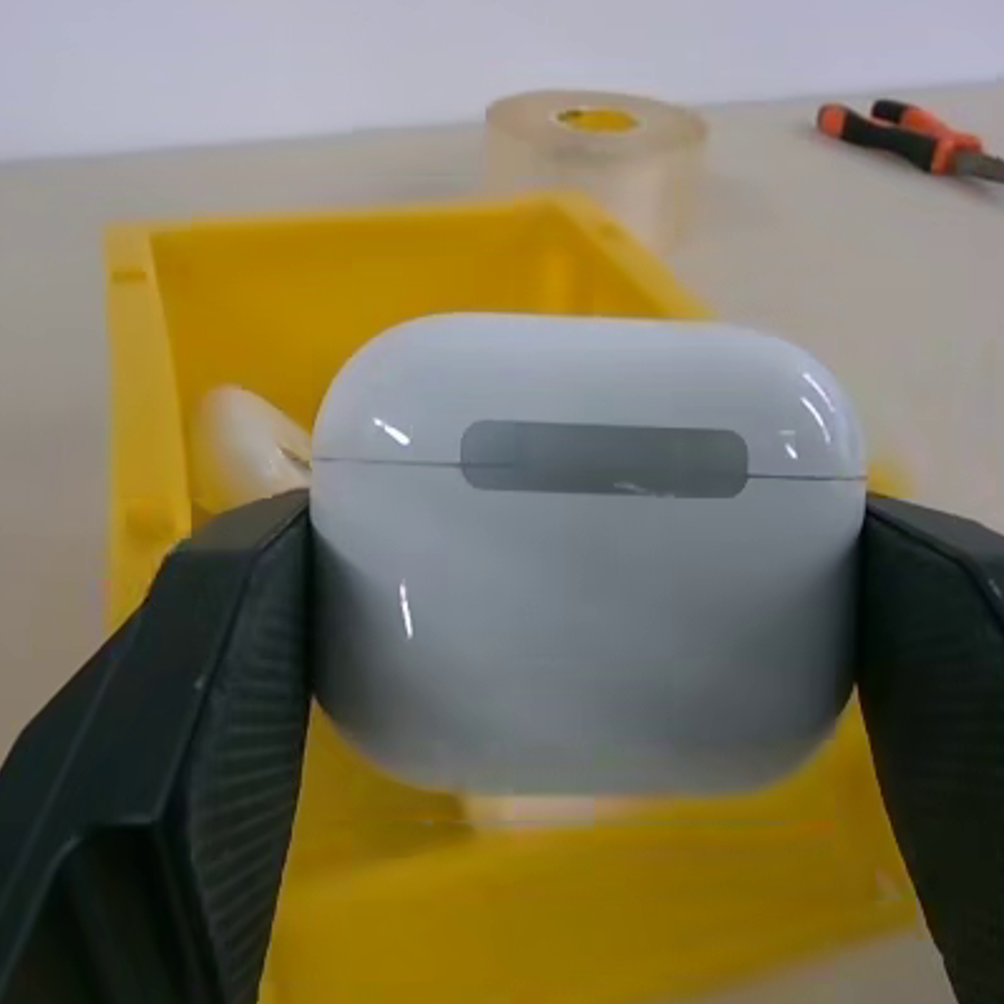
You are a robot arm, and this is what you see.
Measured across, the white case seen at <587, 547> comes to 4.9 cm.
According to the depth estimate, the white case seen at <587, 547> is 8.7 cm from the camera.
